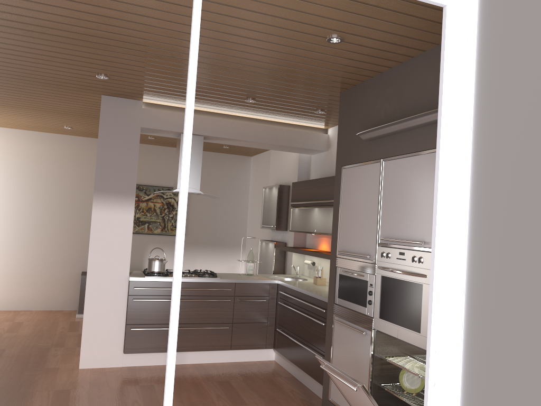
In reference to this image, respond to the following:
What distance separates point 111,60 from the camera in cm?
362

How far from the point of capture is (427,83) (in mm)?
2995

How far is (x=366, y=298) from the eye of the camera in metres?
3.46

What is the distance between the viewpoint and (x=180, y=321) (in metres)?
4.83

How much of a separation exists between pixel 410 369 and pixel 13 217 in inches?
245

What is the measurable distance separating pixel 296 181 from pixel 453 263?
4.13m

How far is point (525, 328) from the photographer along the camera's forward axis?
200cm

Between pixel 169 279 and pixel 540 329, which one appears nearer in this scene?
pixel 540 329

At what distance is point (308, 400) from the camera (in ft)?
13.5

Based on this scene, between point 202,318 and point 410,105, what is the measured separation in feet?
10.0

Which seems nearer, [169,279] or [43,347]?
[169,279]

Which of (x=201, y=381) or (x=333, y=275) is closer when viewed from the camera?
(x=333, y=275)

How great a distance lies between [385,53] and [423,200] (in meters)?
1.01

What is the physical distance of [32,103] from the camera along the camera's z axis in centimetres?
525

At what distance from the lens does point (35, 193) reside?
23.3 feet

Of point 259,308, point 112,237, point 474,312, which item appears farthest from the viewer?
point 259,308

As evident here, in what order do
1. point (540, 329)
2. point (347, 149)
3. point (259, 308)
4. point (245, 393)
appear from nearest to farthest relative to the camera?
point (540, 329)
point (347, 149)
point (245, 393)
point (259, 308)

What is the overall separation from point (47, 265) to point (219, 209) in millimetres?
2824

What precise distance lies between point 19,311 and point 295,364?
4564 millimetres

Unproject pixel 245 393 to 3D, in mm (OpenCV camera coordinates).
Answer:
(-224, 1701, 4185)

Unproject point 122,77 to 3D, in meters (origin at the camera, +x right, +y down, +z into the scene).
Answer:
(-1.27, -1.08, 4.04)

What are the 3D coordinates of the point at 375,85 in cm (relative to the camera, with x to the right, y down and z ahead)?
(80, -89, 357)

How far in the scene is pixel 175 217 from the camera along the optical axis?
7813 mm
